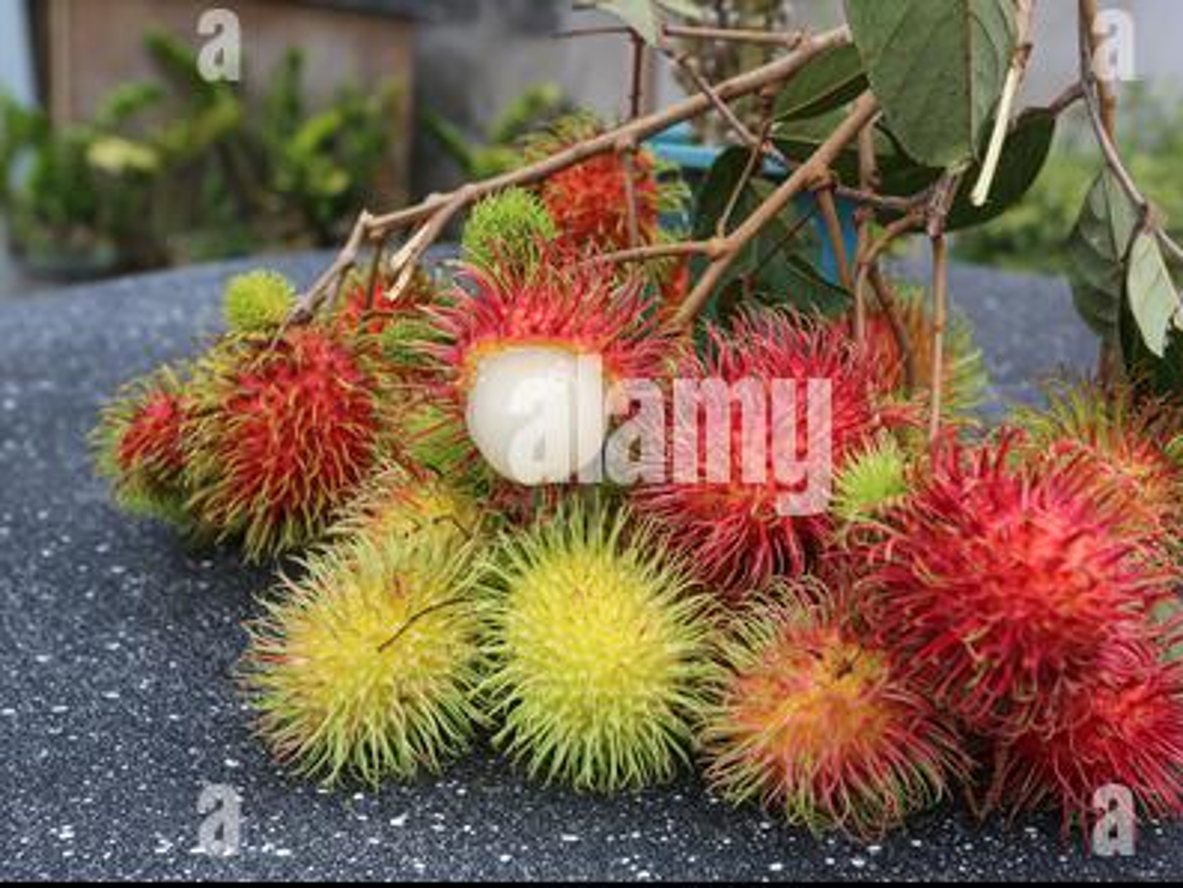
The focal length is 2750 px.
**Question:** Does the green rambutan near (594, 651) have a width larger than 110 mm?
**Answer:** nope

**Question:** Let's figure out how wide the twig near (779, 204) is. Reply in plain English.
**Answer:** Maybe 4 mm.

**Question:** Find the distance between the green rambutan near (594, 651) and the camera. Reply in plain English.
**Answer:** 588 mm, roughly.

